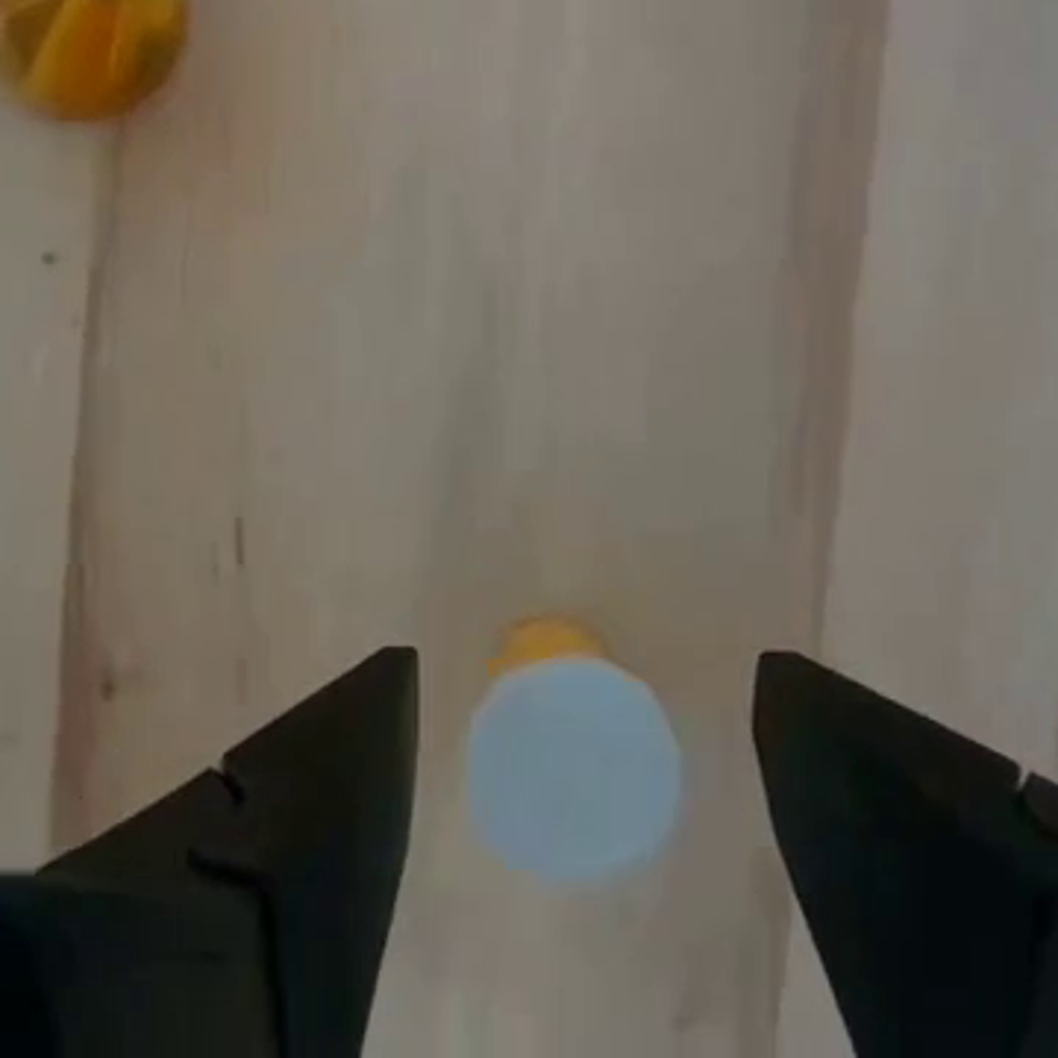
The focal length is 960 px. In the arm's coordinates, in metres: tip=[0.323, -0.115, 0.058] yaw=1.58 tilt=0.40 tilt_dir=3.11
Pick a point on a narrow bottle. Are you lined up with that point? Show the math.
Narrow bottle: pixel (568, 771)
Going straight down, the gripper lands at: (591, 694)
Gap right in the image ≈ -0.002 m
Gap up in the image ≈ -0.010 m
Image right, in the arm's axes = (cos(yaw), sin(yaw)) = (cos(1.58), sin(1.58)) = (-0.009, 1.000)
Image up, in the arm's axes = (-sin(yaw), cos(yaw)) = (-1.000, -0.009)
Move = gap right × image right + gap up × image up = -0.002 × (-0.009, 1.000) + (-0.010) × (-1.000, -0.009) = (0.010, -0.002) m
Goal = tip + move = (0.323, -0.115) + (0.010, -0.002) = (0.333, -0.117) m
Distance to move = √(0.010² + (-0.002)²) = 0.010 m
Lined up (within 0.02 m)? 0.010 < 0.02, so yes
